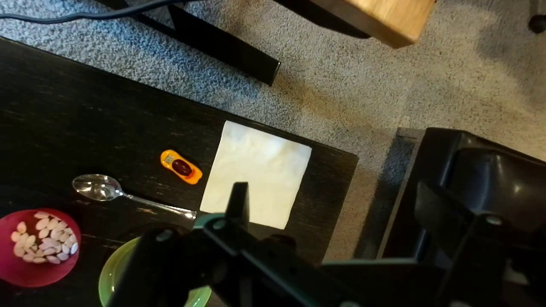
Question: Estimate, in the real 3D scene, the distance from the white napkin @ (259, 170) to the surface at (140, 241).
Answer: 45.9 centimetres.

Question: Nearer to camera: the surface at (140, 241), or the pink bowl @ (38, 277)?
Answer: The surface at (140, 241).

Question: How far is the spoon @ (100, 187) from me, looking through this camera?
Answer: 50.1 centimetres.

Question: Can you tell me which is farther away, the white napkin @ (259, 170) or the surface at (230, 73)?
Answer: The surface at (230, 73).

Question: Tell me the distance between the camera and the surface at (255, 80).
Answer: 97.1 centimetres.

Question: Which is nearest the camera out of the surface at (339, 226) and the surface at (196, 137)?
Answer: The surface at (196, 137).

